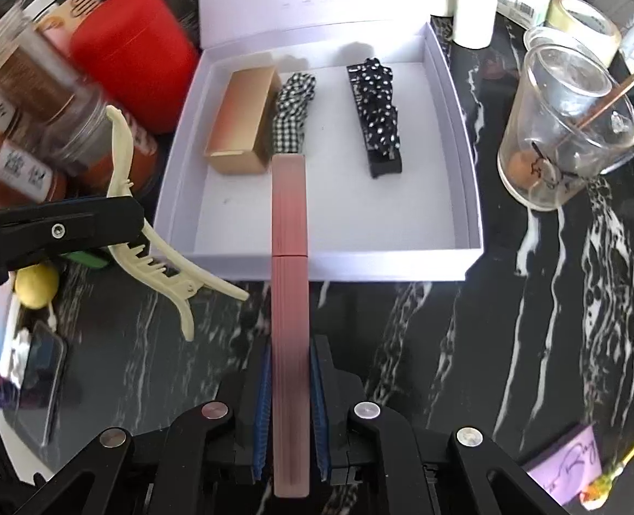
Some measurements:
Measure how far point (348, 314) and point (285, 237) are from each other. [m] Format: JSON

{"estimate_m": 0.132}

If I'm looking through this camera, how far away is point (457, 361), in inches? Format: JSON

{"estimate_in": 8.4}

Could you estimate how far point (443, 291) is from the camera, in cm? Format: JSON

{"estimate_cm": 23.0}

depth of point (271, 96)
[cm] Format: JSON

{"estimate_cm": 26.8}

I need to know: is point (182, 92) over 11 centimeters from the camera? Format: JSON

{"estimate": true}

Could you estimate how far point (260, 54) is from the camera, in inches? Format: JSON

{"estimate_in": 11.3}

